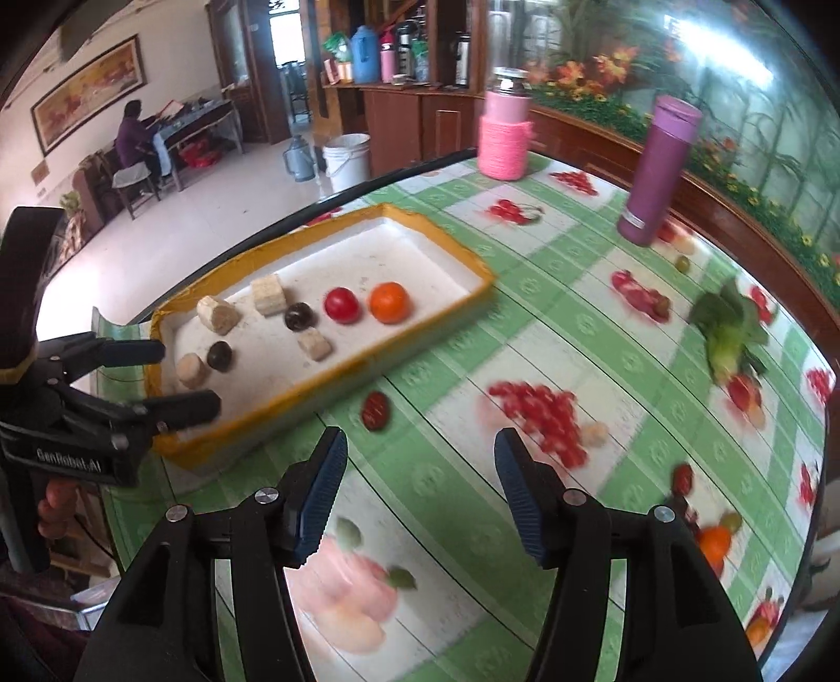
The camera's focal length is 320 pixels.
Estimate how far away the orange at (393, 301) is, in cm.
26.5
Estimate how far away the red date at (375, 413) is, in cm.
23.0
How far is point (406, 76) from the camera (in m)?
1.15
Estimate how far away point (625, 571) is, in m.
0.15
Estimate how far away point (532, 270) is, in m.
0.32
